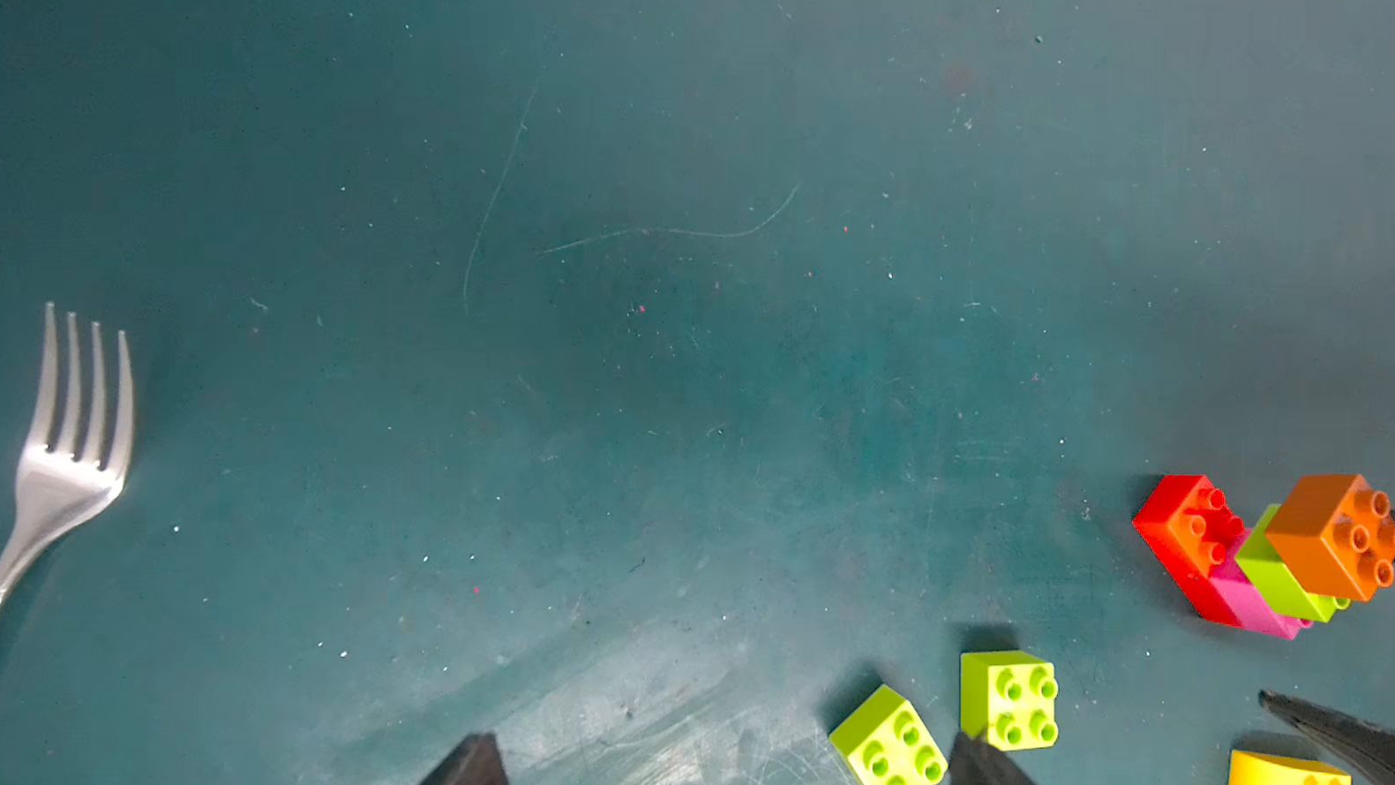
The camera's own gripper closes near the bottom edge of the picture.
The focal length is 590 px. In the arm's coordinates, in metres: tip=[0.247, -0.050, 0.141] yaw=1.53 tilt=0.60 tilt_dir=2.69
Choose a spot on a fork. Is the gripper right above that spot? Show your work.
Fork: pixel (66, 467)
Spot straight below the gripper: (640, 614)
Error right in the picture ≈ -0.174 m
Error up in the picture ≈ 0.050 m
Picture right, in the arm's axes = (cos(yaw), sin(yaw)) = (cos(1.53), sin(1.53)) = (0.041, 0.999)
Picture up, in the arm's axes = (-sin(yaw), cos(yaw)) = (-0.999, 0.041)
Move = error right × picture right + error up × picture up = -0.174 × (0.041, 0.999) + 0.050 × (-0.999, 0.041) = (-0.057, -0.172) m
New position = tip + move = (0.247, -0.050) + (-0.057, -0.172) = (0.190, -0.222) m
Distance to move = √((-0.057)² + (-0.172)²) = 0.181 m
Lined up (within 0.02 m)? 0.181 ≥ 0.02, so no
